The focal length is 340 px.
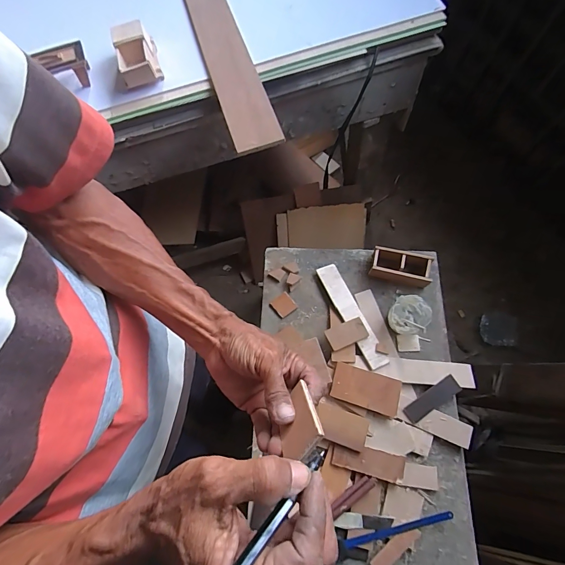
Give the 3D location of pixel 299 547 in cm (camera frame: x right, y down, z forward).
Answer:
(0.9, 14.0, 18.1)

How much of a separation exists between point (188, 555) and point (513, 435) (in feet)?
3.863

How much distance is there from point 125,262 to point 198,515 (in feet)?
0.752

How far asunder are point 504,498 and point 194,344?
3.038 feet

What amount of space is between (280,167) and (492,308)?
3.151 feet

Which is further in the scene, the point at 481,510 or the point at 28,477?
the point at 481,510

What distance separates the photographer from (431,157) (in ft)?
4.866

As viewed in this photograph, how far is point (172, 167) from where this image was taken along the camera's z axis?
79.4cm

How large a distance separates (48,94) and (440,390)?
64.0 cm

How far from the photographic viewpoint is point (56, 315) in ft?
0.795

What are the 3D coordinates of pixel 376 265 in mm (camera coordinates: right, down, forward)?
(182, -34, 667)

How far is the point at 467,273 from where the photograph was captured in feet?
4.225

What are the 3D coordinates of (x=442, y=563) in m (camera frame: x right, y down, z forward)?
(0.236, 0.414, 0.507)

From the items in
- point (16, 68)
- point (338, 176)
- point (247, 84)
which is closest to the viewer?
point (16, 68)

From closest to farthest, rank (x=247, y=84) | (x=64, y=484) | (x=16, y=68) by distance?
(x=16, y=68) → (x=64, y=484) → (x=247, y=84)

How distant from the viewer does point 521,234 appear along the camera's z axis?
1347mm

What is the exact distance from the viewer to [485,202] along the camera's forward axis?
141.5 centimetres

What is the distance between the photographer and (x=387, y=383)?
0.581m

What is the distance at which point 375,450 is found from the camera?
549 mm

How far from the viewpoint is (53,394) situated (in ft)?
0.765

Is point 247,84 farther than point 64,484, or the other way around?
point 247,84

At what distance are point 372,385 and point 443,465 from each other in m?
0.164
